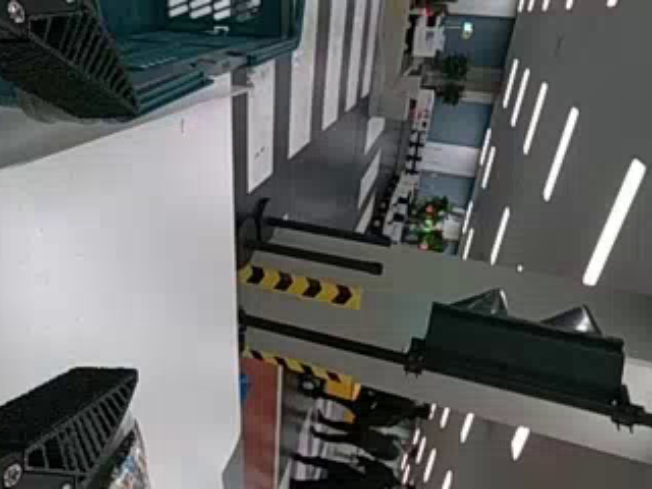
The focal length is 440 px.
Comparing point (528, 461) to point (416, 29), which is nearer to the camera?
point (528, 461)

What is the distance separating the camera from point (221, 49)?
347 mm

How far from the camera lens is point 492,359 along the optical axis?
180.3 cm

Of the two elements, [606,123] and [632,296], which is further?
[606,123]

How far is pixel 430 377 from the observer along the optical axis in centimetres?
277.4

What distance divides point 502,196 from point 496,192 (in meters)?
0.84

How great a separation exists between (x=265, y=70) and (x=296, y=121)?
784mm

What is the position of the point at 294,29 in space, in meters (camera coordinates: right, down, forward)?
(-0.031, -0.212, 0.430)

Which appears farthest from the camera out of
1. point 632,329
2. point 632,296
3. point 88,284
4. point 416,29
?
point 416,29

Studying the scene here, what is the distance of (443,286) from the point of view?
286.9 centimetres

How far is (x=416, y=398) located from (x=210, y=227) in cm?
252.0

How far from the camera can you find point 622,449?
102.46 inches

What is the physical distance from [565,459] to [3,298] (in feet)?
14.70

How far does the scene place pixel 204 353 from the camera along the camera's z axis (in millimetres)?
750

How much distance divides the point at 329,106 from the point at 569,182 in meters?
3.18

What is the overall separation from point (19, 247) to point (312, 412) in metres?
6.91

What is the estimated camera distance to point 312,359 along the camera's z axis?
2.97 m

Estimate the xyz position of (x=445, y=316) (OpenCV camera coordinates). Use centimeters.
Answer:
(48.7, 29.7, 184.2)

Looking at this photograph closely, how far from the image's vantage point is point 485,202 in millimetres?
11286

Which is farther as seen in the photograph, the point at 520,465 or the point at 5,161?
the point at 520,465

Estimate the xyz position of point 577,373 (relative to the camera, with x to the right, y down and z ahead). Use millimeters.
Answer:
(965, 498, 1739)

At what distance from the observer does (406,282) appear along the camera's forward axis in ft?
9.47

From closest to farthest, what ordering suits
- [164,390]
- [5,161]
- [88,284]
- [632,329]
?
[5,161] < [88,284] < [164,390] < [632,329]
